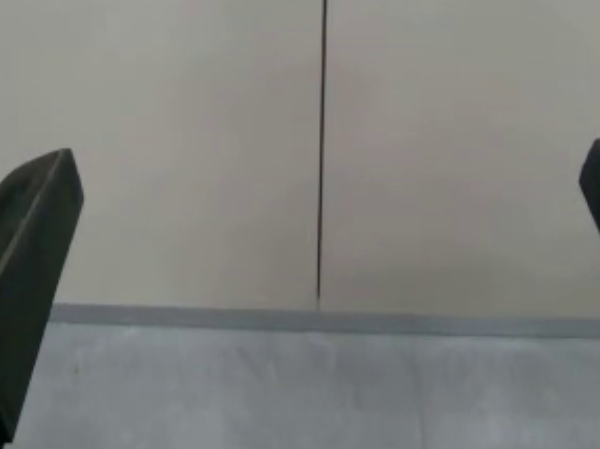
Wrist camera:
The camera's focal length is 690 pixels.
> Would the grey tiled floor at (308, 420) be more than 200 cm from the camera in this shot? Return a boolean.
false
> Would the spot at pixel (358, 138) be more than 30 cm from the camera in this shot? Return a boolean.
true
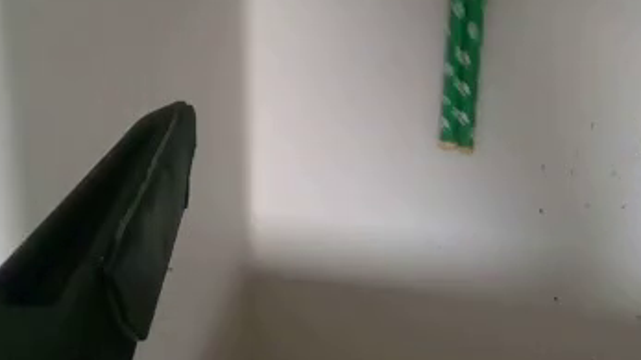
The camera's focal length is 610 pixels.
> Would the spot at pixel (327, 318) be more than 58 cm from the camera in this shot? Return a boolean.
false
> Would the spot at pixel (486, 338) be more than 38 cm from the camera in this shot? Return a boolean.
false
